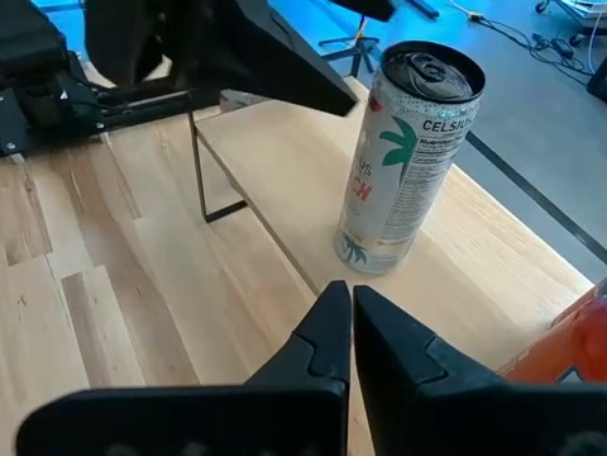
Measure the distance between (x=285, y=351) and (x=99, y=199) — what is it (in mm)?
520

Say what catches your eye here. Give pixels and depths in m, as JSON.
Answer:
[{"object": "shelf", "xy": [287, 190], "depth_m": 0.356}, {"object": "tall white canned beverage", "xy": [406, 160], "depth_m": 0.221}]

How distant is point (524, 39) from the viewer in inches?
108.07

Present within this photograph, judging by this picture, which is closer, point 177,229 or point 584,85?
point 177,229

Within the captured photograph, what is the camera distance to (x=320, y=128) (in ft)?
1.350

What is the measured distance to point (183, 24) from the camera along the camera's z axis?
0.152m

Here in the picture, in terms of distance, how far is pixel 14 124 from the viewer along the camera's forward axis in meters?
0.551

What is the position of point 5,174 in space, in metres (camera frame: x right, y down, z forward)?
(-0.378, -0.068, 0.533)

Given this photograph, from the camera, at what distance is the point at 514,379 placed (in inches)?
8.45

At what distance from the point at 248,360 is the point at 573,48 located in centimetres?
324.3

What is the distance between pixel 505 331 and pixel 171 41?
27.6cm

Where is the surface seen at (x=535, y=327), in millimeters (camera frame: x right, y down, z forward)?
(170, 73, 291)

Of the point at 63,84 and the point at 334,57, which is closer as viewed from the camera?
the point at 63,84

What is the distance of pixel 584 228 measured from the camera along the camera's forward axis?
1713mm

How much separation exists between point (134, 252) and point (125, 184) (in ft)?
0.366

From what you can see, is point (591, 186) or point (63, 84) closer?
point (63, 84)

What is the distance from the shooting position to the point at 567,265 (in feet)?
1.085

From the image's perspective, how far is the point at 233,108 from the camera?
452 millimetres
